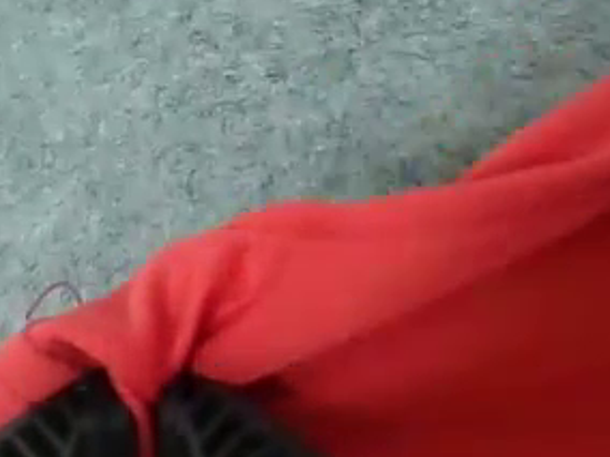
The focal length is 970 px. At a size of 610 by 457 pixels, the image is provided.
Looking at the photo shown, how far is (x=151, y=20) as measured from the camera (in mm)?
307

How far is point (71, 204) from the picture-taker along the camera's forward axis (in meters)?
0.290

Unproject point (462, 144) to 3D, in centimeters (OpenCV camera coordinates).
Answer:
(4.1, -2.2, 26.4)

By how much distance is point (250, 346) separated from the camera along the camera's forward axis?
14.0cm

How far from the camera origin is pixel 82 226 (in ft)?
0.941

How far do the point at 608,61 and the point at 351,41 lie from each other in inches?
2.73

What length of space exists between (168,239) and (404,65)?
0.272 feet

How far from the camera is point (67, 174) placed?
0.295 metres

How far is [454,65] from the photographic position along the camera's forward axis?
0.273 m

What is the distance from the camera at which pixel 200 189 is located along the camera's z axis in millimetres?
280

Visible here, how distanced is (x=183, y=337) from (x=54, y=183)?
17.3cm

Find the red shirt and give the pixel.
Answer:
(542, 295)

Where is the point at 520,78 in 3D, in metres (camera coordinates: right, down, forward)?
(0.057, -0.040, 0.267)

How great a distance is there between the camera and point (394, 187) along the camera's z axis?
10.41 inches
